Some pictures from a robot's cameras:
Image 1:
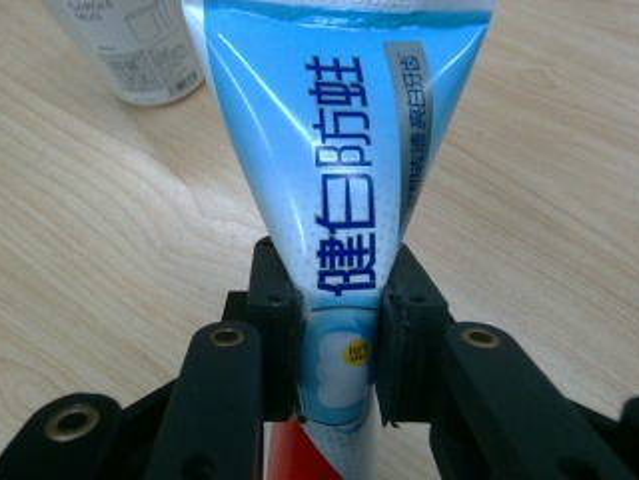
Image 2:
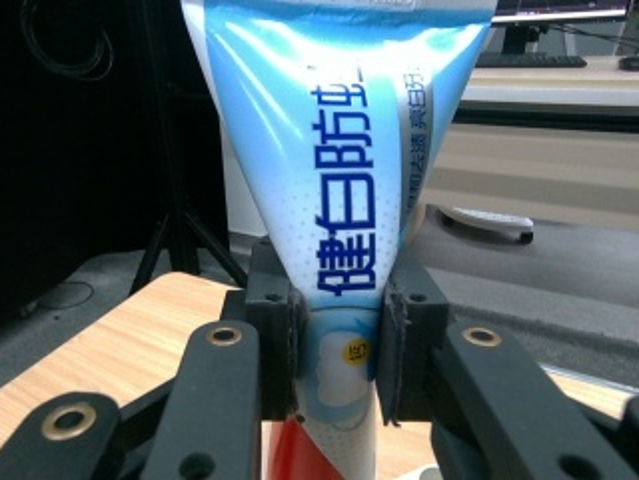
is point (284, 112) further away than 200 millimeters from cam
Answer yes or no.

no

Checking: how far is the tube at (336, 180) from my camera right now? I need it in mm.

approximately 79 millimeters

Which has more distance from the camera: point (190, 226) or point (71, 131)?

point (190, 226)

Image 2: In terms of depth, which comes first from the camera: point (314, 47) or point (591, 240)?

point (314, 47)

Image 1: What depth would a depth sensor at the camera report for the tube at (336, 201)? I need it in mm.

approximately 79 millimeters

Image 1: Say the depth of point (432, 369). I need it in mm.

approximately 79 millimeters

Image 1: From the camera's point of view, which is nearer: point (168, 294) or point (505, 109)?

point (168, 294)

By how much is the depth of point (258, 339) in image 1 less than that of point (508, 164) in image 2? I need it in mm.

1328 millimeters

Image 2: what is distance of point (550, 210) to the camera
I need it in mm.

approximately 1416 millimeters

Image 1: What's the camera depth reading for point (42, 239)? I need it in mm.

approximately 220 millimeters

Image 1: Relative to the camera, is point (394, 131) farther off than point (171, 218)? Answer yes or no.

no

